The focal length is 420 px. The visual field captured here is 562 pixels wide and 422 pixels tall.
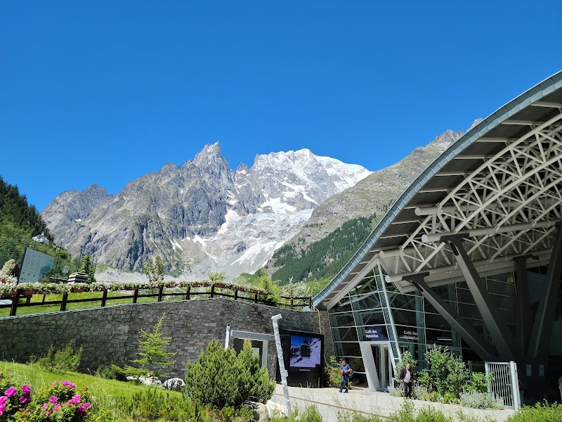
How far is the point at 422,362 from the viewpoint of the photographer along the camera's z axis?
22.5 metres

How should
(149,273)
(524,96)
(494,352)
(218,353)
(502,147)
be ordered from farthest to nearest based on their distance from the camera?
(149,273) > (494,352) > (502,147) > (524,96) > (218,353)

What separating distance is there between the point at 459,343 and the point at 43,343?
21.5 meters

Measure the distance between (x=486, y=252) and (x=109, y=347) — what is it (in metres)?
20.9

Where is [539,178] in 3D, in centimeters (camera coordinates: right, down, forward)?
(1040, -129, 1688)

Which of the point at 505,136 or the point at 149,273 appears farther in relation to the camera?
the point at 149,273

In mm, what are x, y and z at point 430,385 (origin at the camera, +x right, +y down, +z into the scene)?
(7076, 8236, 19766)

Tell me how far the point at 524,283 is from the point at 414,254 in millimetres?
6986

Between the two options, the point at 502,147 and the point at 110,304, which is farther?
the point at 110,304

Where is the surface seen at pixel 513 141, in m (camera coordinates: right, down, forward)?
(8.79, -2.62, 15.86)

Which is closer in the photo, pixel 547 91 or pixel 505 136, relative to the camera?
pixel 547 91

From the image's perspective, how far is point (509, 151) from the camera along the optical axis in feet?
54.1

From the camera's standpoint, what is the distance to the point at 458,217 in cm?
1917

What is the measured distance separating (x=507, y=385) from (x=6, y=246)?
6193 centimetres

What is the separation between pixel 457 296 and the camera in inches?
976

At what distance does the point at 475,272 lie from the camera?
19953mm

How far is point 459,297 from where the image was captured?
979 inches

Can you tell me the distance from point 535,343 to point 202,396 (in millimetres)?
18793

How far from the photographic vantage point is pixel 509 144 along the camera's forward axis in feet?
52.3

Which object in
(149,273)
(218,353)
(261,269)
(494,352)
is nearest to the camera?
(218,353)

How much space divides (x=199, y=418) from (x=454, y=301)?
1955 centimetres

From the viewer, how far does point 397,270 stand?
73.7 feet

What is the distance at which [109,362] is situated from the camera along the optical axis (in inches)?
746
